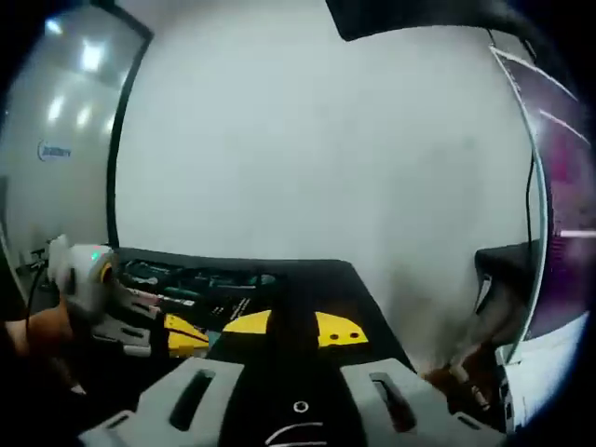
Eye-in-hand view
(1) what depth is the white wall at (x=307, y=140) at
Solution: 66.4 centimeters
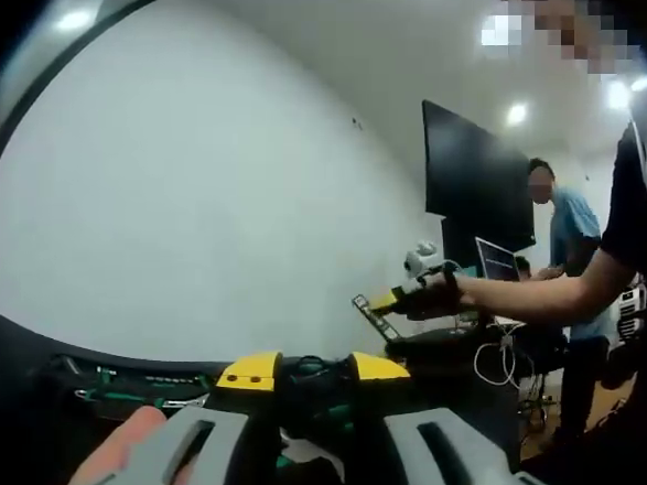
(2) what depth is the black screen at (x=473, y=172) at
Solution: 62.1 centimeters
